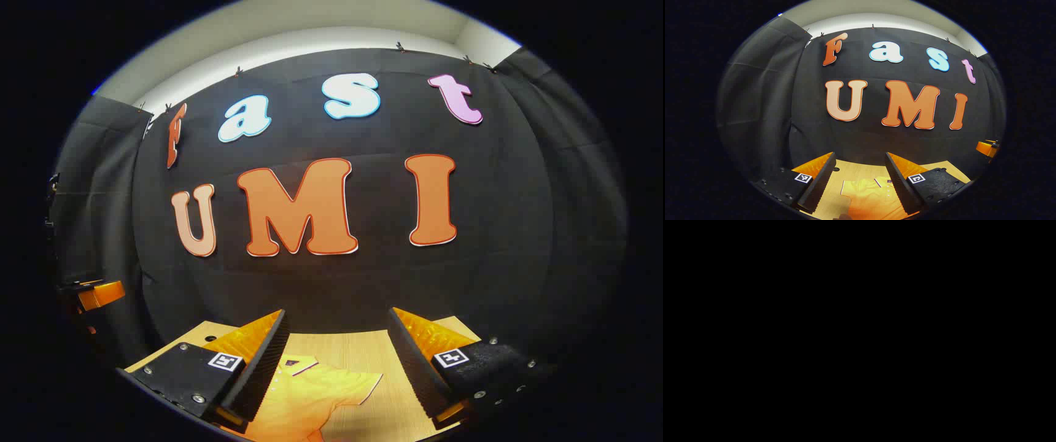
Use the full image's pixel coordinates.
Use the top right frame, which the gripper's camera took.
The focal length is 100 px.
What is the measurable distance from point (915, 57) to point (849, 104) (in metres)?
0.605

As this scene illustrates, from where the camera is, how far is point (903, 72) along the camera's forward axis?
52.0 centimetres

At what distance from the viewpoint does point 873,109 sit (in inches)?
23.55

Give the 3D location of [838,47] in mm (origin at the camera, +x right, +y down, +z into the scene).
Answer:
(-184, -626, 643)

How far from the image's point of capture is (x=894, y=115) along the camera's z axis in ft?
1.826

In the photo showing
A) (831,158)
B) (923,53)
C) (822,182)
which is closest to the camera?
(822,182)

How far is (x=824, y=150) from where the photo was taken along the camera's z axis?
2.280 ft

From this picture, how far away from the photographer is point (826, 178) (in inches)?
3.52

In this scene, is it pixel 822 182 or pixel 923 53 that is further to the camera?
pixel 923 53

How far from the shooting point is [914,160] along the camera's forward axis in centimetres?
52.4

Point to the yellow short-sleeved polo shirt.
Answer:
[872, 195]

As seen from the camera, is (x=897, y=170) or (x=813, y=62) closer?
(x=897, y=170)

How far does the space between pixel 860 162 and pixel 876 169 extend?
0.143 meters

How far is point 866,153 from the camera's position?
2.101 ft

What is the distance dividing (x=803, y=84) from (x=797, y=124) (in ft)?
1.164

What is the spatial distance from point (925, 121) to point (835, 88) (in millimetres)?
647

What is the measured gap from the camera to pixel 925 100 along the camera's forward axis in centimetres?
47.9

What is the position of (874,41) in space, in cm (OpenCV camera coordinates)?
(11.1, -61.7, 55.8)
